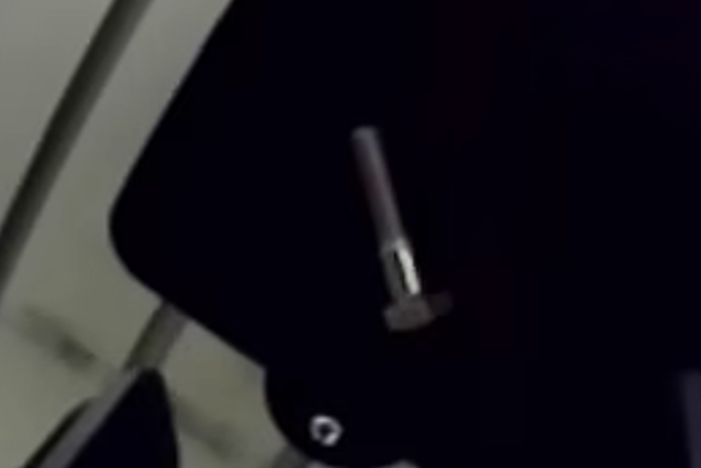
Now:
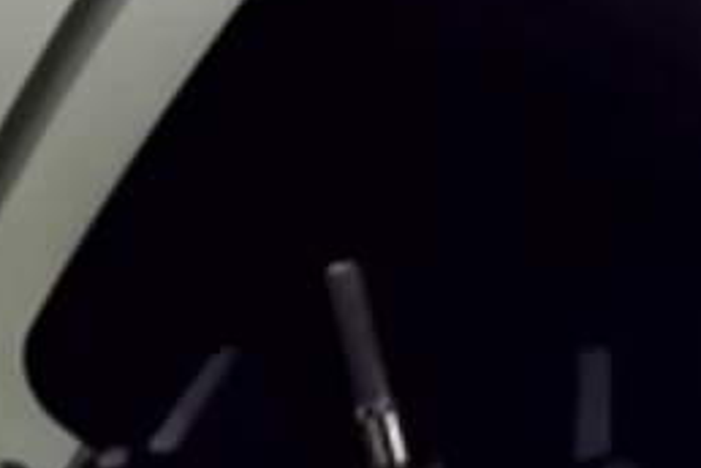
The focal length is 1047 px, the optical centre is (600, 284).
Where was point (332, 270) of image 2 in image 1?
[356, 134]
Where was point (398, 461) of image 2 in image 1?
[412, 290]
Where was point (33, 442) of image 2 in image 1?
[118, 310]
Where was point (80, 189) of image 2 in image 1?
[153, 93]
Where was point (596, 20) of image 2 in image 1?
out of view
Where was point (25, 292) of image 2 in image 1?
[109, 183]
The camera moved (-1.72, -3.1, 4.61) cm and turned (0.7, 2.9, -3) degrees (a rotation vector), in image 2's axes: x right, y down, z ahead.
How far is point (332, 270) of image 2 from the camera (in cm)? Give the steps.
Match in image 1: (356, 134)
Lens distortion: small
Corrected for the turn = (356, 134) rotated by (-0.7, -2.9, 3) degrees = (308, 131)
Disparity in y = 131 - 270 = -139 px
Pixels from centre = 131 - 284 = -153 px
Depth = (focal length × move down - pixels from centre × move ahead) / disparity = (1047 × (-3.1) - (-153) × 4.61) / (-139) = (-3245.7 - (-705.33)) / (-139) = -2540.37 / (-139) = 18.3 cm
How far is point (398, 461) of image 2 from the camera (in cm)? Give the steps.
Match in image 1: (412, 290)
Lens distortion: small
Corrected for the turn = (412, 290) rotated by (-0.7, -2.9, 3) degrees = (356, 292)
Disparity in y = 292 - 461 = -169 px
Pixels from centre = 292 - 284 = 8 px
Depth = (focal length × move down - pixels from centre × move ahead) / disparity = (1047 × (-3.1) - 8 × 4.61) / (-169) = (-3245.7 - 36.88) / (-169) = -3282.58 / (-169) = 19.4 cm
